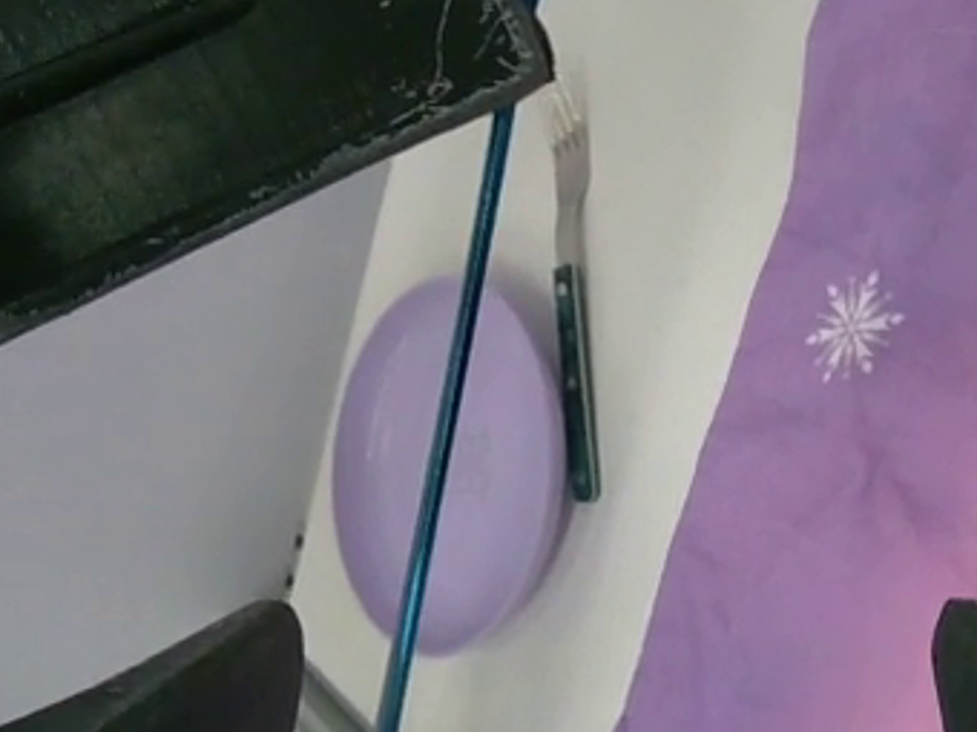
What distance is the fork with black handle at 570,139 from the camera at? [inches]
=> Maybe 22.1 in.
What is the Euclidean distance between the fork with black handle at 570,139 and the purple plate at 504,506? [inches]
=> I get 7.4 in.
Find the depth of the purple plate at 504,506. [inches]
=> Looks like 22.6 in.
